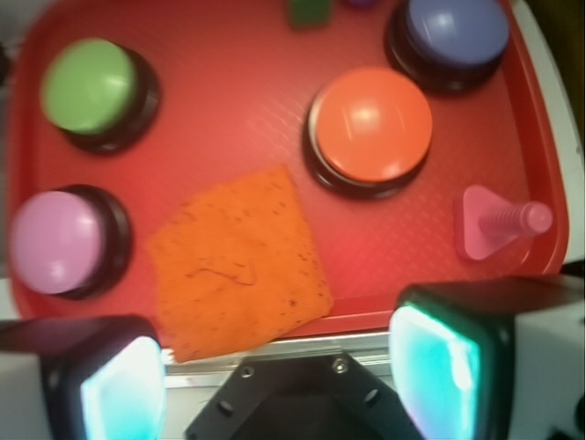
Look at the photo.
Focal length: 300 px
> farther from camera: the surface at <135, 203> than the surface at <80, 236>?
yep
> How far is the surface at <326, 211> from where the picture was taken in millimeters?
approximately 210 millimeters
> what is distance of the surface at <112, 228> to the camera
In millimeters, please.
approximately 200 millimeters
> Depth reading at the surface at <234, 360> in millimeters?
approximately 196 millimeters
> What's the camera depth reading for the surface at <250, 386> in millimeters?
approximately 186 millimeters
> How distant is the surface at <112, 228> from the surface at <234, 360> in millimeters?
approximately 120 millimeters
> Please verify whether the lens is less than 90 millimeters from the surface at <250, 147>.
nope
